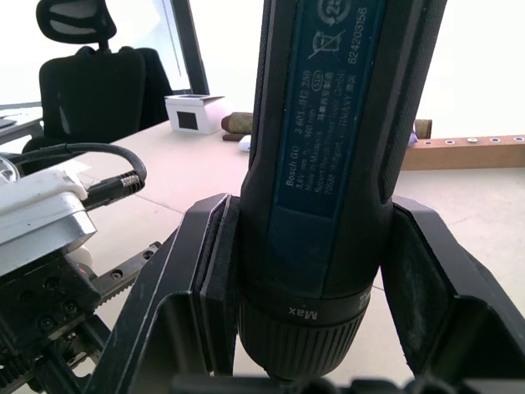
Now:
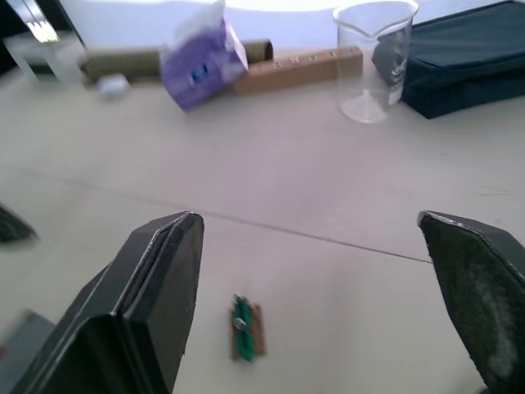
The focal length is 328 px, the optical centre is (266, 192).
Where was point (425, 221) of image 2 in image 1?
on the gripper
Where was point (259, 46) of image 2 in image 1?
[420, 121]
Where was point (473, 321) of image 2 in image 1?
on the gripper
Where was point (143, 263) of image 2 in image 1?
on the gripper
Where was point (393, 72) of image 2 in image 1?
out of view
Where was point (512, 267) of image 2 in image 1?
on the gripper
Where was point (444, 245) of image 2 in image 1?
on the gripper
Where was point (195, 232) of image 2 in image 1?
on the gripper
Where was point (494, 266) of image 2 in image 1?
on the gripper
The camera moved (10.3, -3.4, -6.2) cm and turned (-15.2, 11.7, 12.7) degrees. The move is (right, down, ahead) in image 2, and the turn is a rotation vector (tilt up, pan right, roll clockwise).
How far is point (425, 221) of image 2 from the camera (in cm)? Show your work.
Same point in image 1: it moves with the camera, so can't triangulate
Estimated depth: about 9.5 cm
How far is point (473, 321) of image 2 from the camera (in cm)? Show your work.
Same point in image 1: it moves with the camera, so can't triangulate
Estimated depth: about 7.4 cm
